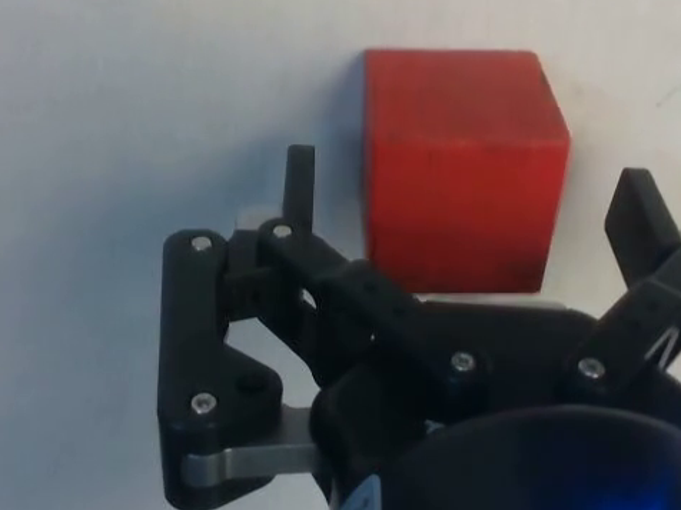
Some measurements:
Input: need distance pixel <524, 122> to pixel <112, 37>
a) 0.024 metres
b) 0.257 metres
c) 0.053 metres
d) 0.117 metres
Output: d) 0.117 metres
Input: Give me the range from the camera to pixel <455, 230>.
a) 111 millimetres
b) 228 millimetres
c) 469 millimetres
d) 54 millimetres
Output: b) 228 millimetres
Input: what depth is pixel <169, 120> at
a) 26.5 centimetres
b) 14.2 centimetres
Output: a) 26.5 centimetres
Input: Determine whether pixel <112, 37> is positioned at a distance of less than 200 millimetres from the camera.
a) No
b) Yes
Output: a) No
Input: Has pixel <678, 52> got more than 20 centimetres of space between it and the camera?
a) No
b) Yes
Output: b) Yes
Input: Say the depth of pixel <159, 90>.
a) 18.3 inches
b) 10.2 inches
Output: b) 10.2 inches
